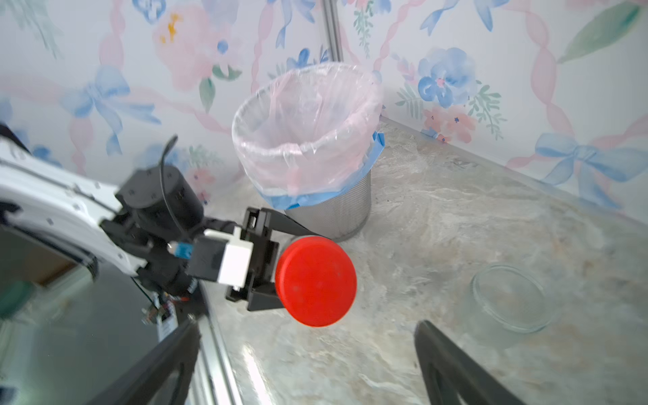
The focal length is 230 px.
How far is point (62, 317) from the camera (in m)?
0.623
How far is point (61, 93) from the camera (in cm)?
49.9
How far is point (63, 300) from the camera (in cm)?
66.0
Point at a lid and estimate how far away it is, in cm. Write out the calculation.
Pixel: (315, 280)
Opposite edges: (287, 246), (344, 315)
Apparent size = sqrt((344 - 287)^2 + (315 - 246)^2) = 89 px
Real size: about 6.7 cm
Depth = focal length * real size / apparent size = 230 * 6.7 / 89 = 17.3 cm
